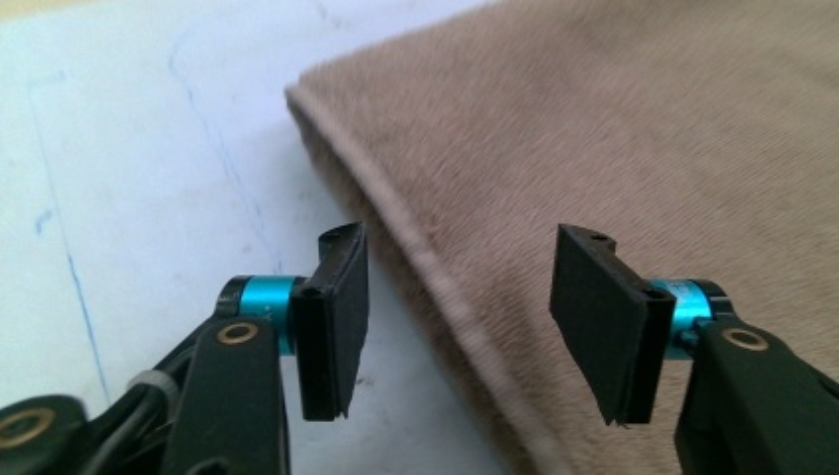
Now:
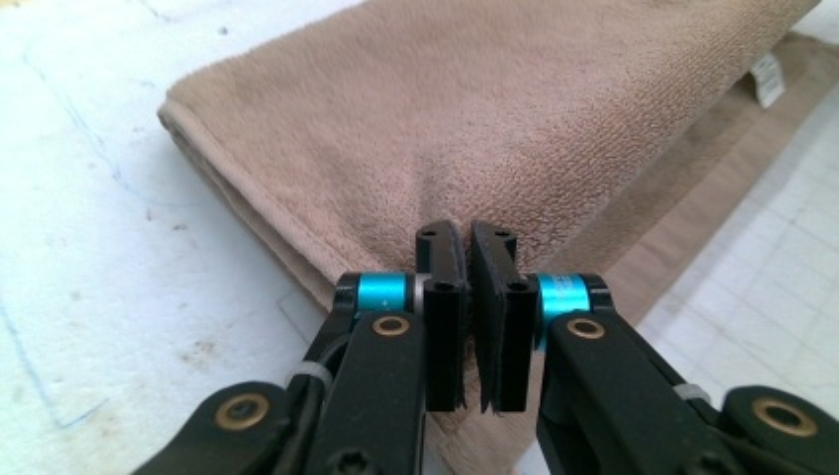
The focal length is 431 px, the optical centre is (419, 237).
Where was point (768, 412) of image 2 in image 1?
on the gripper
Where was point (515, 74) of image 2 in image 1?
out of view
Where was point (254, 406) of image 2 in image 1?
on the gripper
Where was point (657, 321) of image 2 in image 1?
out of view
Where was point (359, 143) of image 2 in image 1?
hidden
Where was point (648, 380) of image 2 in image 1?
on the gripper
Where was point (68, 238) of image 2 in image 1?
hidden
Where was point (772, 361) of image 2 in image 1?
out of view
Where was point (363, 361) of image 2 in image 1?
on the gripper
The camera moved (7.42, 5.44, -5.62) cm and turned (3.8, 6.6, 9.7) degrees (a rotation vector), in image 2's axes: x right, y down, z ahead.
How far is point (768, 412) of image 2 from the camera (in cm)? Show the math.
Same point in image 1: it moves with the camera, so can't triangulate
Depth ~ 5.6 cm
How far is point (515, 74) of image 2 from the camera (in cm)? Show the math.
Same point in image 1: out of view, so can't triangulate
Depth ~ 19.4 cm
